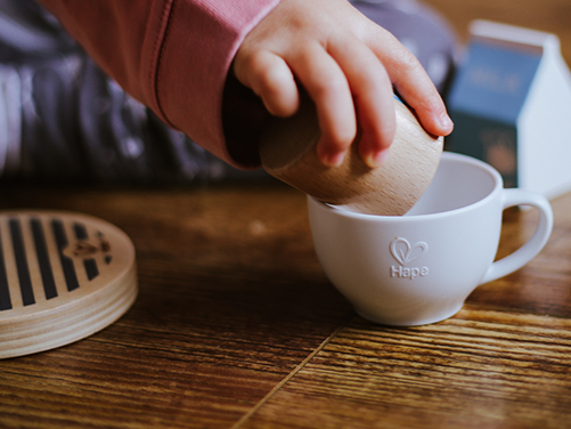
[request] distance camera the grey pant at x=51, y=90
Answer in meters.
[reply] It's 0.622 meters away.
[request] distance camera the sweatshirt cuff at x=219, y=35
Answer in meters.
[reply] It's 0.430 meters away.
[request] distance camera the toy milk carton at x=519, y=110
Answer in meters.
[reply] It's 0.560 meters away.
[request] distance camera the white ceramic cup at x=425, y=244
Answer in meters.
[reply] It's 0.441 meters away.
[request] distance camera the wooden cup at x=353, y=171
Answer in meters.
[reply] It's 0.429 meters away.
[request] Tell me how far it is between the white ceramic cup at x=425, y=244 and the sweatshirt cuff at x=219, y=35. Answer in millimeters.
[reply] Somewhere around 96 millimeters.
